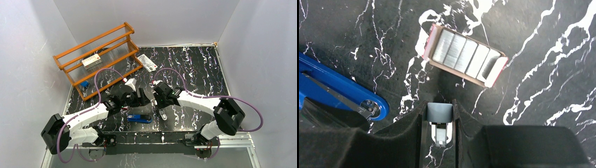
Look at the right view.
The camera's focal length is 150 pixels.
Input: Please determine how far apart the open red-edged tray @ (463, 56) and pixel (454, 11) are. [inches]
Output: 1.8
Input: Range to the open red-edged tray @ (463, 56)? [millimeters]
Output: 161
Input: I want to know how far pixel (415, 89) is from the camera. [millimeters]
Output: 191
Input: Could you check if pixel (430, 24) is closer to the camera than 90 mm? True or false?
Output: false
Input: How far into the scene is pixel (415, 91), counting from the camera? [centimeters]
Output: 19.1
